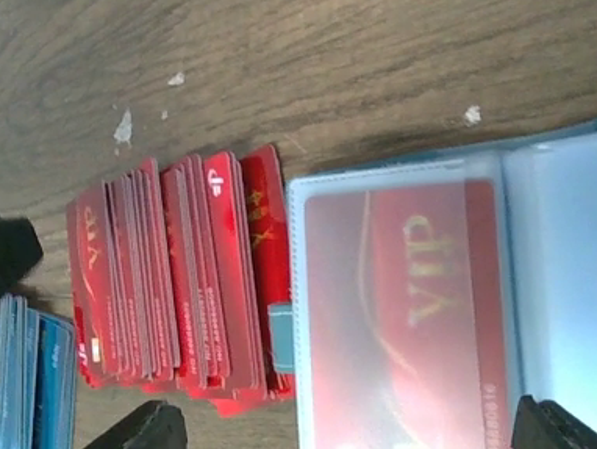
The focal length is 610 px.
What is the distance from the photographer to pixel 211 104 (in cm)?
24.9

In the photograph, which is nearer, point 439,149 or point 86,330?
point 439,149

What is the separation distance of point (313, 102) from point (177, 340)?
0.105 meters

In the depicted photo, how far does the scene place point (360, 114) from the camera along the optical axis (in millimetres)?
198

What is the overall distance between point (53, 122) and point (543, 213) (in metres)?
0.276

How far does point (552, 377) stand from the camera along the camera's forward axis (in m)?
0.140

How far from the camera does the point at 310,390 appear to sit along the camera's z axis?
17.3 cm

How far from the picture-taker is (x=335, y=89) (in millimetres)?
206

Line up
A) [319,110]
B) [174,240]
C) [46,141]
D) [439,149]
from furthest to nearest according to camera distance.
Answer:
[46,141]
[174,240]
[319,110]
[439,149]

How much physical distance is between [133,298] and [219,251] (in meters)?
0.059

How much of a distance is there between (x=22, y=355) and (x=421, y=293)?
25.3 cm

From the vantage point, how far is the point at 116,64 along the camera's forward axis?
0.297m

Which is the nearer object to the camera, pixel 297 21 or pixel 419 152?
pixel 419 152

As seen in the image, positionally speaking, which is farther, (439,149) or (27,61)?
(27,61)

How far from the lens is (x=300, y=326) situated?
0.577 feet

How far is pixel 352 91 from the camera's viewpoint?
201 millimetres

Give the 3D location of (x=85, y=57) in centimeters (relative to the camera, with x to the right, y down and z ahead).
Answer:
(-10.8, -8.5, 31.6)

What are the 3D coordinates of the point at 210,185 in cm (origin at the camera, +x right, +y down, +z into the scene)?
(-3.3, -1.5, 23.1)

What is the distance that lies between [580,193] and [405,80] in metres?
0.071

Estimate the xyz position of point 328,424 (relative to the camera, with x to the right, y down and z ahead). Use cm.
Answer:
(0.9, 5.6, 17.0)

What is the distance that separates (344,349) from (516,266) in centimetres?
5.2

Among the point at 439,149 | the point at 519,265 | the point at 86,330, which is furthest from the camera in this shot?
the point at 86,330

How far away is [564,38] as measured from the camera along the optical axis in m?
0.154
